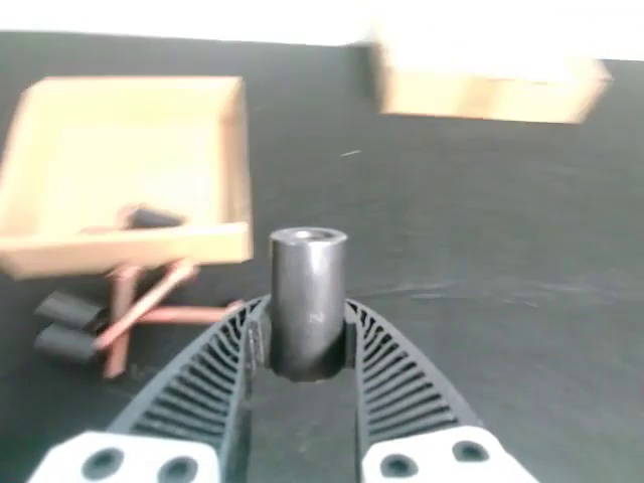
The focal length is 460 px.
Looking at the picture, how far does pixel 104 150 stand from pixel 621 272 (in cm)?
42.7

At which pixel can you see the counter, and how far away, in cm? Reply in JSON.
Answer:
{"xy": [503, 222], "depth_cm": 37.8}

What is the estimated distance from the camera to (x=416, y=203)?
0.382 m

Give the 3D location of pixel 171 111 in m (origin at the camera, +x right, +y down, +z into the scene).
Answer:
(-0.129, -0.109, 0.403)

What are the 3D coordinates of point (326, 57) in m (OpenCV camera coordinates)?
(0.009, -0.186, 0.480)

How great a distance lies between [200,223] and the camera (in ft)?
1.146

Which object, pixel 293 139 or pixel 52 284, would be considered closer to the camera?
pixel 52 284

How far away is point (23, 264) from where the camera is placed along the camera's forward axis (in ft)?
1.002

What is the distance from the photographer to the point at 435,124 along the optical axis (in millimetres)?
441

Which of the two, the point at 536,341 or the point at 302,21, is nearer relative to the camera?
the point at 536,341

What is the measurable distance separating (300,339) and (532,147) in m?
0.392

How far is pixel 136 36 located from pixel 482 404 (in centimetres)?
46.3

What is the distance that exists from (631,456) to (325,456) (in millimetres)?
187

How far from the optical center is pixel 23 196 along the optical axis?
0.319 meters

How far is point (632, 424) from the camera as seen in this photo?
0.943 ft

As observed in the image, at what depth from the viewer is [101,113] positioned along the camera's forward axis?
0.396 meters

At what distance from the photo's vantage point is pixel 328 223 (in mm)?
362

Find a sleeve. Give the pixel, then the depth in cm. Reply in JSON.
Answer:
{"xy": [309, 266], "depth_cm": 11.6}

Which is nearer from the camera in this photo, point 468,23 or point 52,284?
point 52,284
